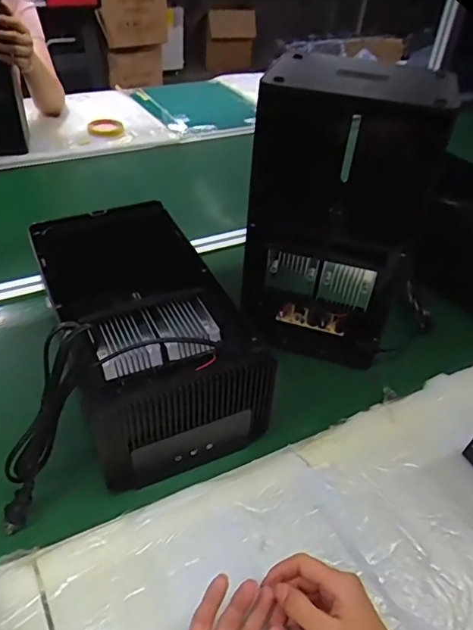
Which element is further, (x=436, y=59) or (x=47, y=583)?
(x=436, y=59)

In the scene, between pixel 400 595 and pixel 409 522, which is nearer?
pixel 400 595

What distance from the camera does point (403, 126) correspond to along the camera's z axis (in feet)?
1.986

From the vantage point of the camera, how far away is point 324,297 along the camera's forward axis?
0.688 m

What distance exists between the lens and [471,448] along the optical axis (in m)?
0.570

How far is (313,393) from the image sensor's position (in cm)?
64.6

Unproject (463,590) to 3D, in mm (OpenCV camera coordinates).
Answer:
(214, 260, 476)

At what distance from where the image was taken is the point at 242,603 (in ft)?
1.341

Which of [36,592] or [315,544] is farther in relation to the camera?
[315,544]

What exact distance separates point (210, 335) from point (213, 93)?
123.7cm

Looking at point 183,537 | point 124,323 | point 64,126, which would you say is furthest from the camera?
point 64,126

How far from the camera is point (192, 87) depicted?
1.647m

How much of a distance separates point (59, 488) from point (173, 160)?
0.739m

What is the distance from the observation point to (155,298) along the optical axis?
607mm

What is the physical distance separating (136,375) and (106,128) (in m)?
0.899

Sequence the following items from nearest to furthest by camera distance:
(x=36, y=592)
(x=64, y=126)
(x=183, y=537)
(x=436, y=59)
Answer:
(x=36, y=592) < (x=183, y=537) < (x=64, y=126) < (x=436, y=59)

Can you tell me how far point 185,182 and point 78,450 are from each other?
0.685m

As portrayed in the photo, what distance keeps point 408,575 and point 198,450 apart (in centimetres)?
24.0

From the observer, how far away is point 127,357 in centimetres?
54.6

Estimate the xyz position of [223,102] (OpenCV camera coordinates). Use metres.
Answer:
(-0.039, -0.648, 1.556)

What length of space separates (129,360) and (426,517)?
1.163 feet

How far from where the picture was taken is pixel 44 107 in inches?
51.13

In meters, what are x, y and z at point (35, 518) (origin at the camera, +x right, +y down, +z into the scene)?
(-0.212, 0.214, 0.524)
